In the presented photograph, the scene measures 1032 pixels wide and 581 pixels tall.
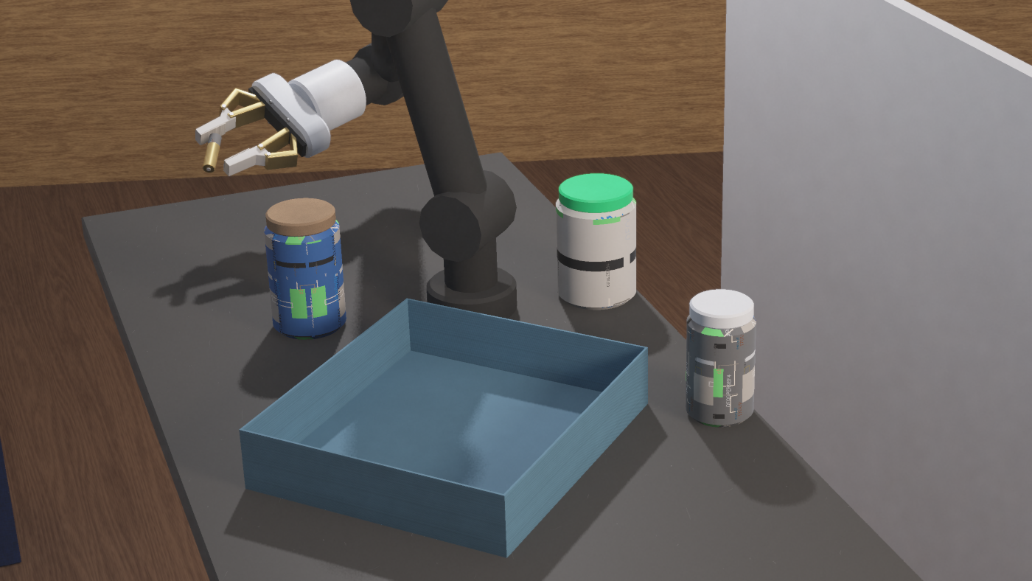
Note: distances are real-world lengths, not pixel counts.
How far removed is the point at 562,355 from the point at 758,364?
0.810 m

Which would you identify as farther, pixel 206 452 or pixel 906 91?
pixel 906 91

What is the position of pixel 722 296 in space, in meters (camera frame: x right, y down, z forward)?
(0.199, 0.006, 1.793)

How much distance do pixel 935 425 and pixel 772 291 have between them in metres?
0.421

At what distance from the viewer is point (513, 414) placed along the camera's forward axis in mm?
1839

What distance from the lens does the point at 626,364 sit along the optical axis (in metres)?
1.848

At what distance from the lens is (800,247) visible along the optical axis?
2442 millimetres

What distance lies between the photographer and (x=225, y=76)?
466.5 centimetres

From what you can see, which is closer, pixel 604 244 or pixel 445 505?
pixel 445 505

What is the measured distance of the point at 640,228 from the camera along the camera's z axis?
4400 mm

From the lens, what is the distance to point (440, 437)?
1802 millimetres

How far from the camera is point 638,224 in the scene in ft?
14.502

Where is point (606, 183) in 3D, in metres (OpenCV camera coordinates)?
(0.099, -0.117, 2.038)

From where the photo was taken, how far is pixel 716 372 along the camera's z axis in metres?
1.778

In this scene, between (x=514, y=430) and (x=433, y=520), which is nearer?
(x=433, y=520)

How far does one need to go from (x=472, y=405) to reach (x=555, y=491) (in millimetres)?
201

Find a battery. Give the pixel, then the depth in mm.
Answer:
[211, 152], 2133 mm

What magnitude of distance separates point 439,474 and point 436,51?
463 mm
